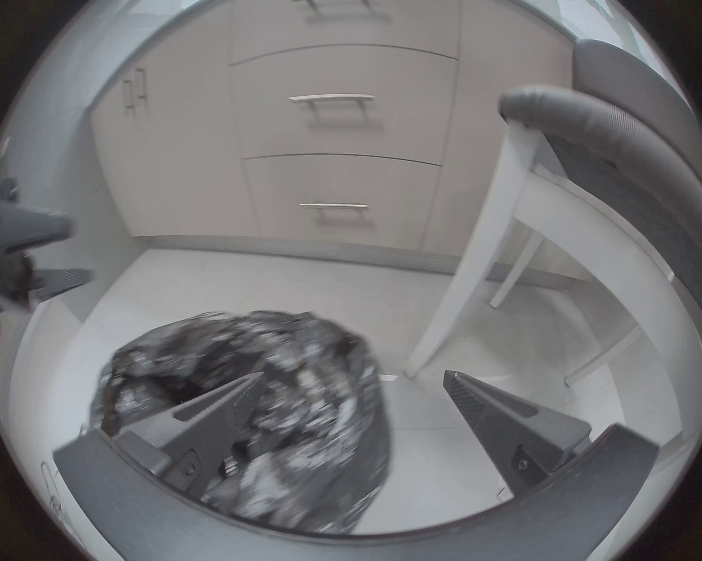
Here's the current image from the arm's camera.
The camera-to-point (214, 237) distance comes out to 60.4 cm.
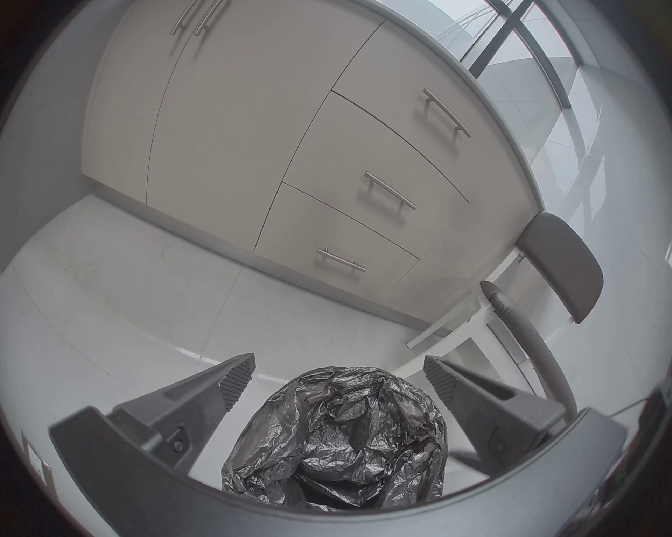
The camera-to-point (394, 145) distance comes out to 33.5 cm.
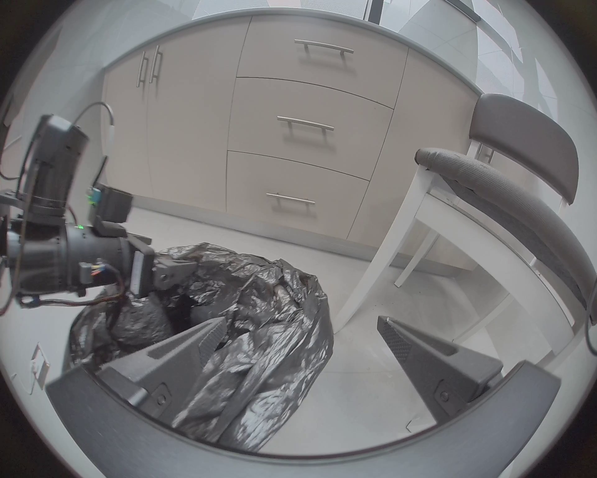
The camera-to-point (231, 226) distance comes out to 65.8 cm.
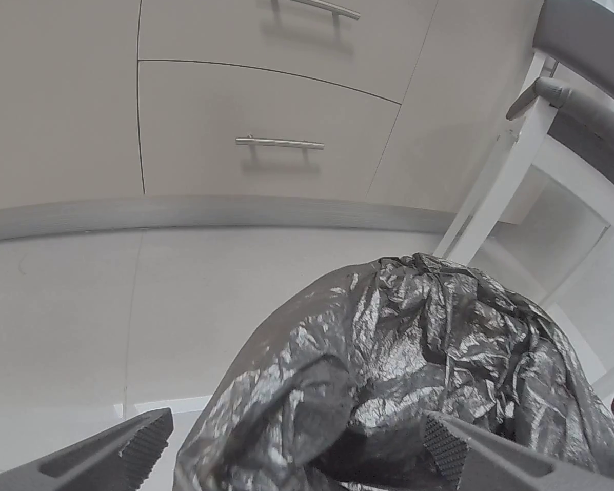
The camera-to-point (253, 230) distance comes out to 60.6 cm.
